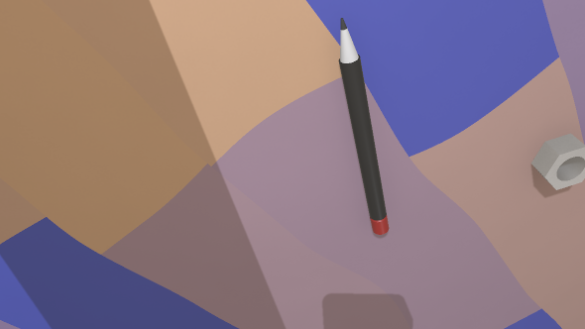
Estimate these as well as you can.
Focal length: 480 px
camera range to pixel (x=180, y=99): 160 mm
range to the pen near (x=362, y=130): 171 mm
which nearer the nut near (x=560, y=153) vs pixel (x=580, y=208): the nut near (x=560, y=153)
